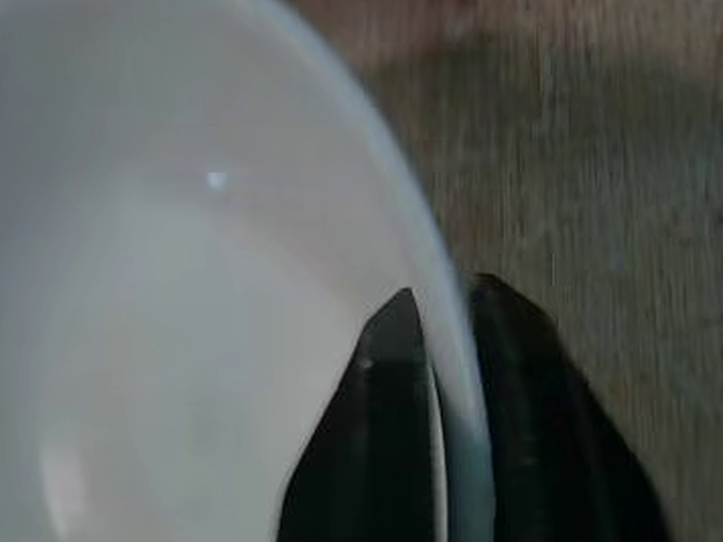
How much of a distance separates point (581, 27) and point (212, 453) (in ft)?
0.347

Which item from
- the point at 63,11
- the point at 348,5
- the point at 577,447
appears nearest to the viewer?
the point at 577,447

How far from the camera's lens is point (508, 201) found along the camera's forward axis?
15.9cm

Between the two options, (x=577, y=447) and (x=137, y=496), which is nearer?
(x=577, y=447)

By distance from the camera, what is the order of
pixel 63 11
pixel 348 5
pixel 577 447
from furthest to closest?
1. pixel 348 5
2. pixel 63 11
3. pixel 577 447

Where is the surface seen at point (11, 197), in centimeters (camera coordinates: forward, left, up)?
(15.4, 6.5, 1.4)

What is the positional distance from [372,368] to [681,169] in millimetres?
87

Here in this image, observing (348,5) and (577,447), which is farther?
(348,5)

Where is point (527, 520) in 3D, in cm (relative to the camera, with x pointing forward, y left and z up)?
(6.9, -1.4, -2.0)

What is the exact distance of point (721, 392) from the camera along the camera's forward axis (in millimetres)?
133

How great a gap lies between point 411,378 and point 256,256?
0.200 ft

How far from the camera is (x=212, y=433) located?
14.7cm

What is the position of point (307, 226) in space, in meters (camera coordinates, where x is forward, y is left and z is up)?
(0.126, 0.008, 0.007)

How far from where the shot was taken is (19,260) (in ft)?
0.520

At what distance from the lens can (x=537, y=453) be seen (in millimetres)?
72

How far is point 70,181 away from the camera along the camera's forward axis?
0.152m

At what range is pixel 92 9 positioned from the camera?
0.125m

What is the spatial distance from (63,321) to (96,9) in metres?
0.064

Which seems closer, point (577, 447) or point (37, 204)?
point (577, 447)

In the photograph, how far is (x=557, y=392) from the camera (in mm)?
77

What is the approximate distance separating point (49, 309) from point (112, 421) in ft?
0.082

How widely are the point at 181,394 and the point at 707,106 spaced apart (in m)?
0.107

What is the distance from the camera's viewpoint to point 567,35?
0.158 metres
